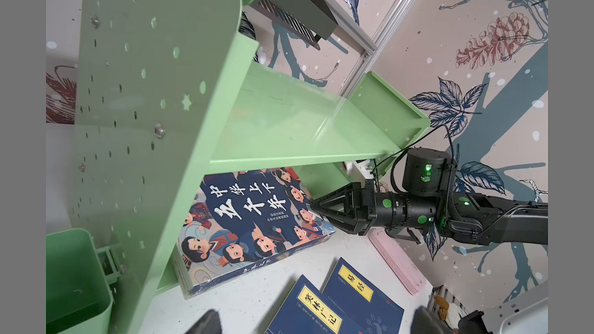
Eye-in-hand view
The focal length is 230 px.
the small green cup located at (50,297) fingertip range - 0.33 metres.
